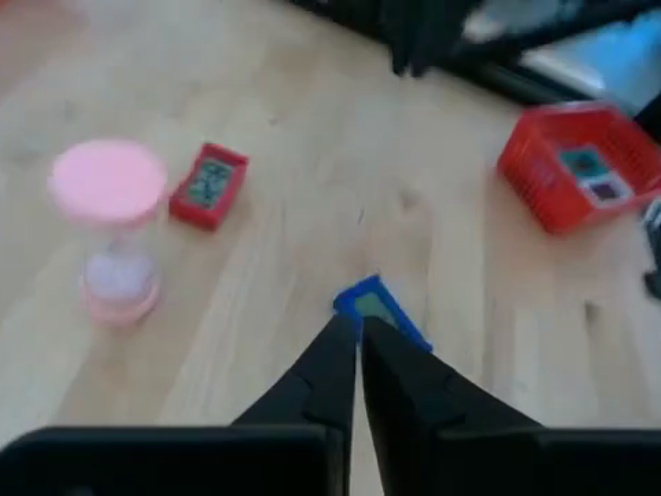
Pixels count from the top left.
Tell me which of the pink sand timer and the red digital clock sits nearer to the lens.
pink sand timer
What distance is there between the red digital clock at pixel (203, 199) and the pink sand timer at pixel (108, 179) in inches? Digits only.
5
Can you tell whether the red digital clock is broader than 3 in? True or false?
false
